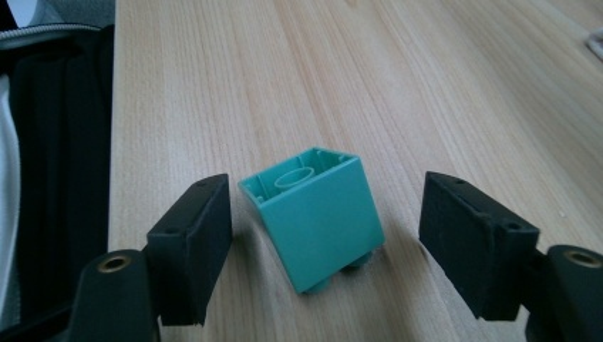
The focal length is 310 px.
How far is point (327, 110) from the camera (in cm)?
13.4
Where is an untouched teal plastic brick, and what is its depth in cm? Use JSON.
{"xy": [316, 217], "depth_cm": 8.6}
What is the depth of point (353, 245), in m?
0.091
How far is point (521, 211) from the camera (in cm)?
11.5
